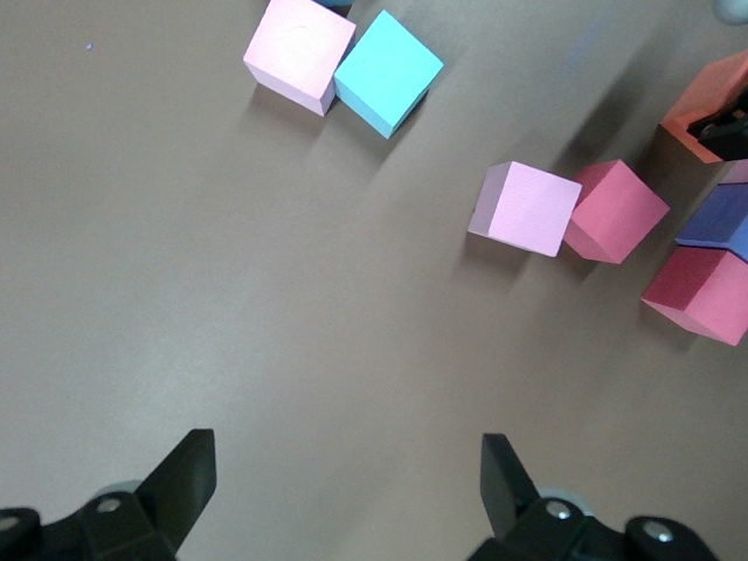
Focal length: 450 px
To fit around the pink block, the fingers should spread 0.077m.
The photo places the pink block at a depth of 0.350m.
